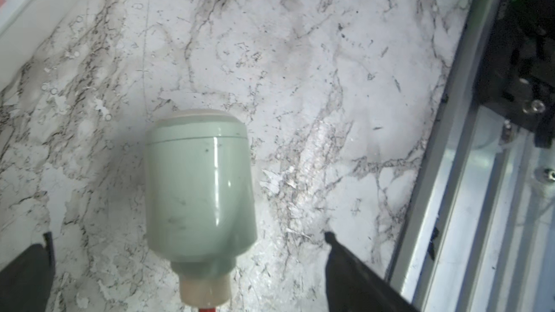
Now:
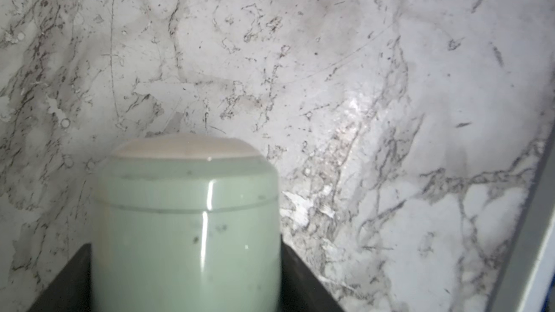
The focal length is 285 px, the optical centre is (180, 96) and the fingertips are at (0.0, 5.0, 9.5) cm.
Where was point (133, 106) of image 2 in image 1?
[158, 107]
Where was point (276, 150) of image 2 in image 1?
[258, 141]
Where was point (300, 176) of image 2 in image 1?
[273, 159]
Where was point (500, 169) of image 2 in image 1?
[400, 157]
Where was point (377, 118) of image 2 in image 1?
[324, 122]
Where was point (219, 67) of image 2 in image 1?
[219, 83]
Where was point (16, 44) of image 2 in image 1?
[73, 59]
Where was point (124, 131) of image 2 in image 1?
[151, 124]
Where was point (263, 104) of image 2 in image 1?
[248, 110]
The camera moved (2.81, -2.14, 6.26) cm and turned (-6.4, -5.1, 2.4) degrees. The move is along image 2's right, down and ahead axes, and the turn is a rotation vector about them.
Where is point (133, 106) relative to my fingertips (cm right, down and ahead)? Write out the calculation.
In image 1: (158, 107)
Lens distortion: small
Without the rotation = (158, 107) rotated by (6.4, 5.1, -2.4) degrees = (183, 76)
Parallax in x = 183 - 133 = 50 px
Pixels from centre = 183 - 180 = 3 px
Depth = (focal length * move right - pixels from centre * move ahead) / parallax = (285 * 2.81 - 3 * 6.26) / 50 = (800.85 - 18.78) / 50 = 782.07 / 50 = 15.6 cm
Right of the camera = (x - centre x) * depth / focal length = (133 - 180) * 15.6 / 285 = -2.6 cm
Down from the camera = (y - centre y) * depth / focal length = (106 - 96) * 15.6 / 285 = 0.5 cm
Offset = (right, down, depth) - fingertips = (-2.6, 0.5, 15.6) - (0.0, 5.0, 9.5) = (-2.6, -4.5, 6.1) cm
Between the fingers? no
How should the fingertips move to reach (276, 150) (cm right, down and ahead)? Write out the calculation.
In image 1: (258, 141)
Lens distortion: small
Without the rotation = (258, 141) rotated by (6.4, 5.1, -2.4) degrees = (286, 106)
Parallax in y = 106 - 150 = -44 px
Pixels from centre = 106 - 96 = 10 px
Depth = (focal length * move down - pixels from centre * move ahead) / parallax = (285 * (-2.14) - 10 * 6.26) / (-44) = (-609.9 - 62.6) / (-44) = -672.5 / (-44) = 15.3 cm
Right of the camera ≈ 5.1 cm
Down from the camera ≈ 2.7 cm
Offset = (right, down, depth) - fingertips = (5.1, 2.7, 15.3) - (0.0, 5.0, 9.5) = (5.1, -2.3, 5.8) cm
Between the fingers? no
